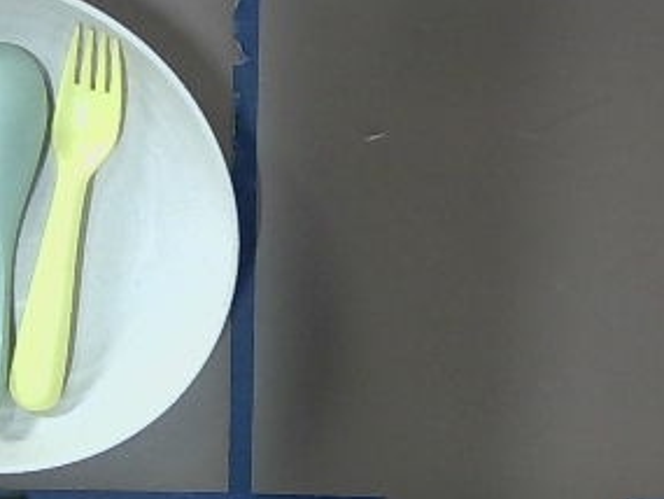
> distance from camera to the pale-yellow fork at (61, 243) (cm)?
42.0 cm
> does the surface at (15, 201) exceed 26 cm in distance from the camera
yes
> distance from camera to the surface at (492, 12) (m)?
0.415 m
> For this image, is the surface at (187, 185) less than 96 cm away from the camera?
yes
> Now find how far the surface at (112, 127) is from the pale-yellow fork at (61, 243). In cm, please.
5.0 cm
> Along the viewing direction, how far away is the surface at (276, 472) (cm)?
47.2 cm
